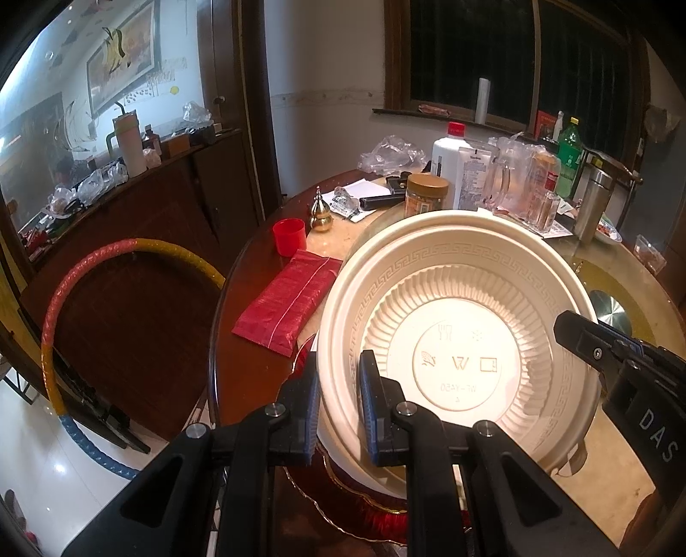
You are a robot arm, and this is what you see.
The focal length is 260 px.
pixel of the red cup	(x=290, y=236)
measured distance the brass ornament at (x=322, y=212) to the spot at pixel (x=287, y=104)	58.3 inches
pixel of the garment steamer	Garment steamer not found
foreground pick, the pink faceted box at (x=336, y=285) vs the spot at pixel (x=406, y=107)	Not in this picture
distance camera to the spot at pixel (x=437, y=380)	5.2 inches
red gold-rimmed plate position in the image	(x=369, y=510)
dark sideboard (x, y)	(x=142, y=214)
